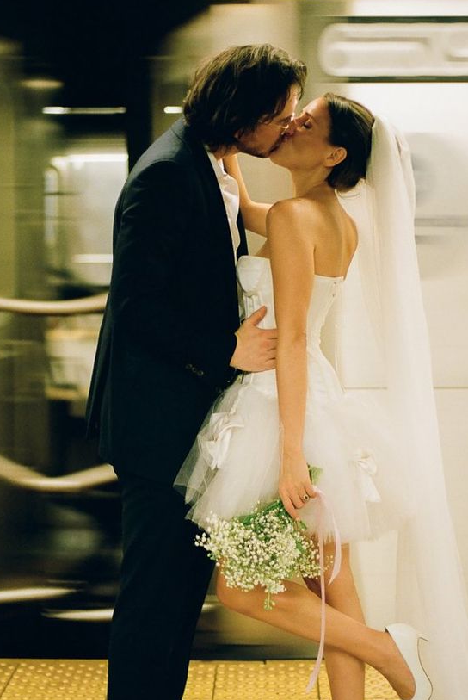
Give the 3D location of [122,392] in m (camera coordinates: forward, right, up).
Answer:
(2.75, -0.28, -0.11)

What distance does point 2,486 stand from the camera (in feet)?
12.4

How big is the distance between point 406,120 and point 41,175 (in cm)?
122

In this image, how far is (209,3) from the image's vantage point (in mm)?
3574

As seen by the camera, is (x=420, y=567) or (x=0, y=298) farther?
(x=0, y=298)

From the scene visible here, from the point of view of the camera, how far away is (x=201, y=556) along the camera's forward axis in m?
2.89

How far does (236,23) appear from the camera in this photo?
3.58 metres

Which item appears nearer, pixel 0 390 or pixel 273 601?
pixel 273 601

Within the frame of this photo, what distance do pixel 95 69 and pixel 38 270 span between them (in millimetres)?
691

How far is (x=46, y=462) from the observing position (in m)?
3.77

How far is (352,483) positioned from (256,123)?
92 centimetres

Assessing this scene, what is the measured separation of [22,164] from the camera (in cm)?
368

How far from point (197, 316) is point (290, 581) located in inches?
28.2

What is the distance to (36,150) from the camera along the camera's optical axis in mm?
3677

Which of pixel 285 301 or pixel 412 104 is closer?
pixel 285 301

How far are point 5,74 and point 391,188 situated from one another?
1.53m

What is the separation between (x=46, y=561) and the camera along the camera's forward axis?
12.4ft

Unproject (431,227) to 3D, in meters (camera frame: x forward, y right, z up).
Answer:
(3.57, 0.64, 0.40)

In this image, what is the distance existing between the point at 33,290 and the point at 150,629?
55.3 inches

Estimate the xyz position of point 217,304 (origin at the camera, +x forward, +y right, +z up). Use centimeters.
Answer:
(278, -4, 12)

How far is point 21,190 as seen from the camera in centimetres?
369
